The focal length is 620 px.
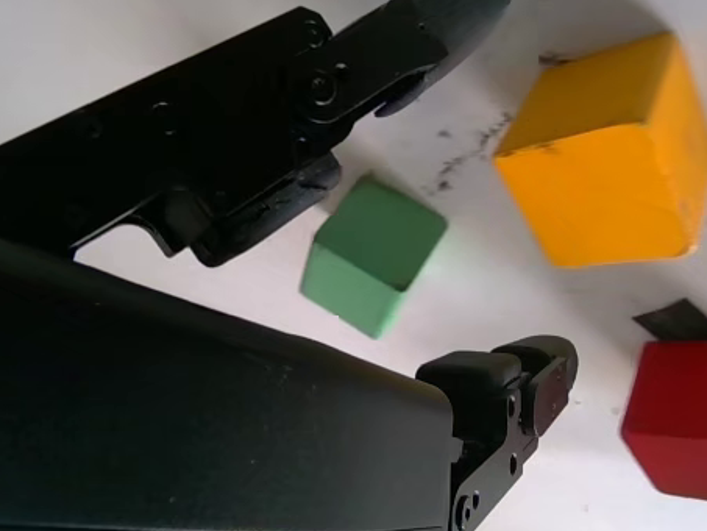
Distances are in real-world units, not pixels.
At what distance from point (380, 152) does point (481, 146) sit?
0.162ft

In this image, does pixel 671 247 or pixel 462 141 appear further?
pixel 462 141

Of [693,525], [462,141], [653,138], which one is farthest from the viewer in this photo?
[693,525]

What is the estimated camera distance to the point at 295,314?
417 mm

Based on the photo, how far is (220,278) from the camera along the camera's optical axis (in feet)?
1.419

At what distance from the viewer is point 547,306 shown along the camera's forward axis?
0.285 meters

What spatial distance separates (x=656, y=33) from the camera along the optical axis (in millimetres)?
176

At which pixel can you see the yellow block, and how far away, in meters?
[607, 150], 0.156 meters

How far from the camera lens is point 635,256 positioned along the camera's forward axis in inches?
6.87

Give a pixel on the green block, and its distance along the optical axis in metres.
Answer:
(375, 255), 0.261 metres

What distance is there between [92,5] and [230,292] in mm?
205

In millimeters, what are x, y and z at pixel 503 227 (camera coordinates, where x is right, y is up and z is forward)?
(65, 17, 262)

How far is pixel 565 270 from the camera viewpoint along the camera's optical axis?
0.262 metres

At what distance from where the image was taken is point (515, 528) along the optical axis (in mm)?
481

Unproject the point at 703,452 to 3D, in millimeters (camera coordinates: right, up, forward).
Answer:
(131, -70, 222)

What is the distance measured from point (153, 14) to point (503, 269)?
200 mm

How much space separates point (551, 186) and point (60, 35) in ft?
0.936

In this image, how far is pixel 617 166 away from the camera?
0.158m

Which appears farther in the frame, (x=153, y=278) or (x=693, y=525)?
(x=153, y=278)
